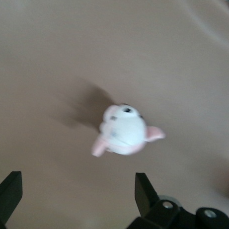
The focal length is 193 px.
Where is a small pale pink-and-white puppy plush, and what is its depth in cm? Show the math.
Position in the image: (125, 131)
Endpoints: (126, 104), (129, 154)
Size in the image = √((129 - 126)² + (154 - 104)²) = 50 px
Actual size ≈ 12.0 cm
Depth = focal length × actual size / size in the image = 193 × 12.0 / 50 = 46.3 cm
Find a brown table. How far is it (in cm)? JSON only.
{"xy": [20, 65], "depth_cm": 49.4}
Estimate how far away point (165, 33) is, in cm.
50.6
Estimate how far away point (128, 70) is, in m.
0.529
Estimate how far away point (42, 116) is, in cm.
54.6
